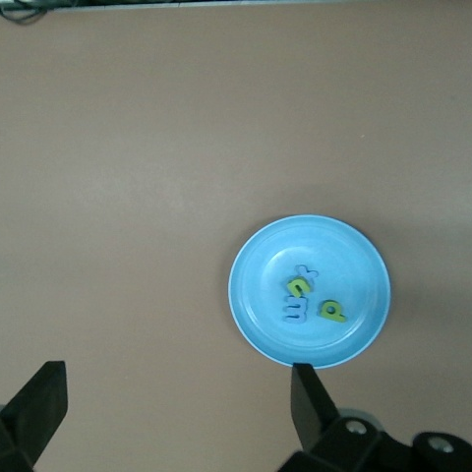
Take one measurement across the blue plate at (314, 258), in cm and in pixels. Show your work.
Actual span ≈ 19.9 cm
Edges: (229, 291), (389, 291)
Apparent span = 389 − 229 = 160 px
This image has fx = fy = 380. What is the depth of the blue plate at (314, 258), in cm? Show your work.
Distance from the camera = focal length × actual span ÷ apparent span = 380 × 19.9 ÷ 160 = 47.3 cm
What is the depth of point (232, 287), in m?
0.506
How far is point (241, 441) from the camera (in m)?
0.542
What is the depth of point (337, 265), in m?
0.492
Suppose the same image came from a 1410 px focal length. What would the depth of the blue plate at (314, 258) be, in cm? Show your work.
Distance from the camera = focal length × actual span ÷ apparent span = 1410 × 19.9 ÷ 160 = 175.4 cm
